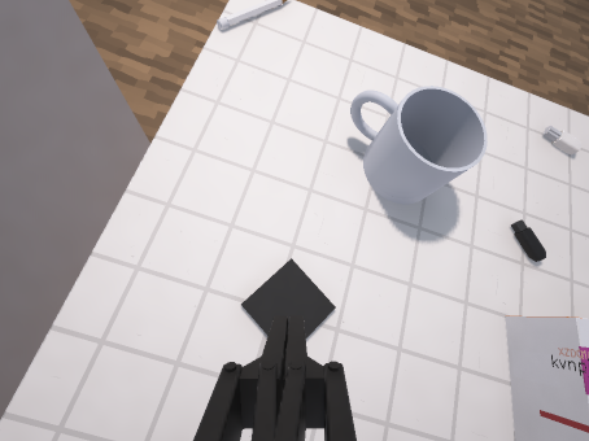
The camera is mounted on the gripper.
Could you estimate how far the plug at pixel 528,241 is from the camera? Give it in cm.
30.2 centimeters

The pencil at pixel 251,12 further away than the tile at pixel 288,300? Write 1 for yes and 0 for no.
1

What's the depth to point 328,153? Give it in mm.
311 millimeters

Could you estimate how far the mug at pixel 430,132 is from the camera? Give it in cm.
30.5 centimeters

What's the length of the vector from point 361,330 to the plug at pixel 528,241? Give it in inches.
7.8 inches

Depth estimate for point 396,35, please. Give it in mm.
1337 millimeters

